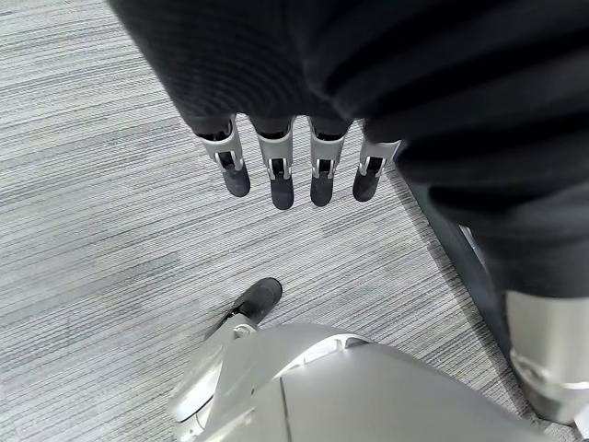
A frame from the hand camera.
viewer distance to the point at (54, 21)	0.576 meters
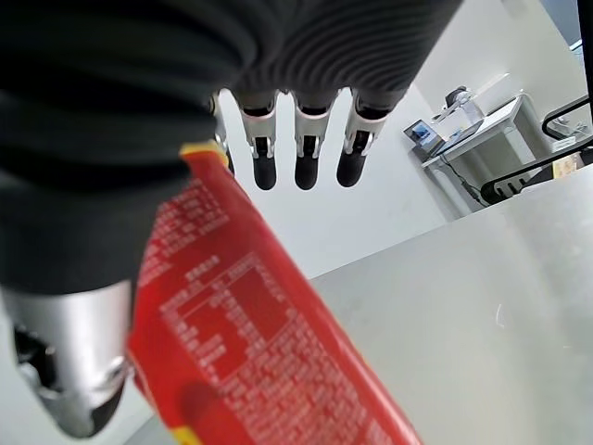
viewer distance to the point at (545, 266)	0.243 meters
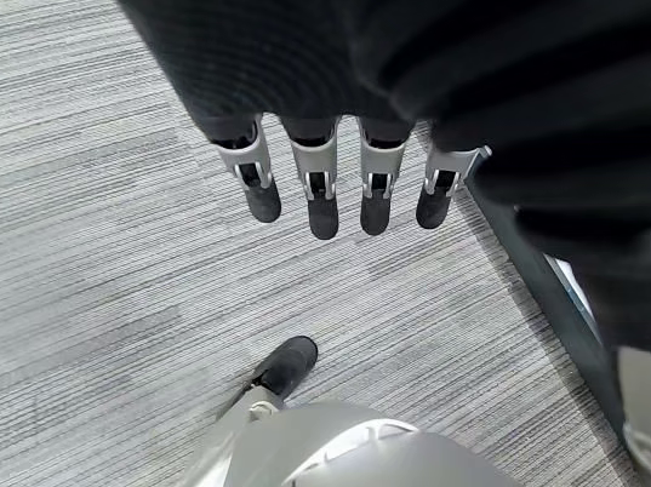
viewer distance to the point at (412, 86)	0.065 meters
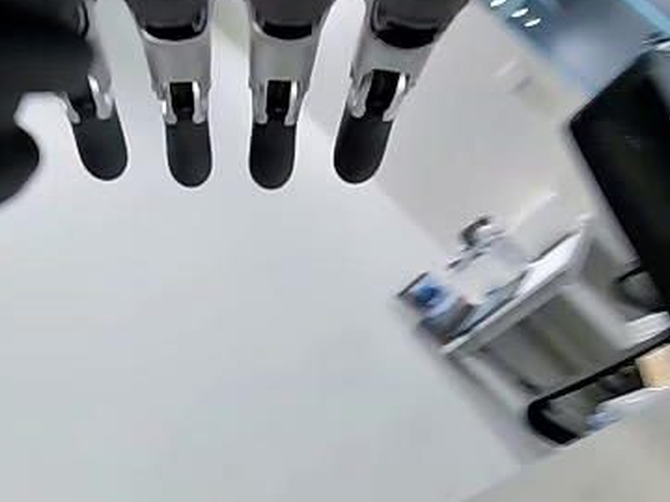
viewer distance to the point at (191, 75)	0.156 meters
